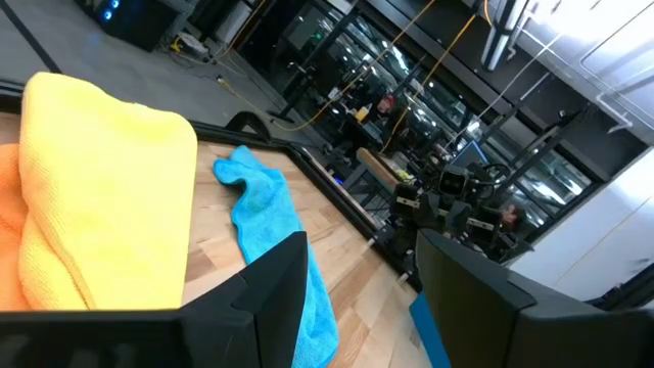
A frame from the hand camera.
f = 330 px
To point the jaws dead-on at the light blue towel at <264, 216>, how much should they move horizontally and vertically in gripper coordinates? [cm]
It's 10.7 cm to the left and 14.9 cm down in the gripper's frame.
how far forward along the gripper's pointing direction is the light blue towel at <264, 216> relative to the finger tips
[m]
Roughly 0.344 m.
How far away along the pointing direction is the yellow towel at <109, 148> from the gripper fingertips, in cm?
24.9 cm in the pointing direction.
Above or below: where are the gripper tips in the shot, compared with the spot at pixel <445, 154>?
In the shot, the gripper tips are below the spot at pixel <445, 154>.
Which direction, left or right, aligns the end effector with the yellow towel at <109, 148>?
Left, judging by the image.
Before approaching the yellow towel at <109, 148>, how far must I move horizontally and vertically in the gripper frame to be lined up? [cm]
The alignment correction needed for the yellow towel at <109, 148> in the gripper frame is 24.8 cm to the left and 2.6 cm down.
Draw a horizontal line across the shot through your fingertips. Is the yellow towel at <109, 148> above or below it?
In the shot, the yellow towel at <109, 148> is above the fingertips.
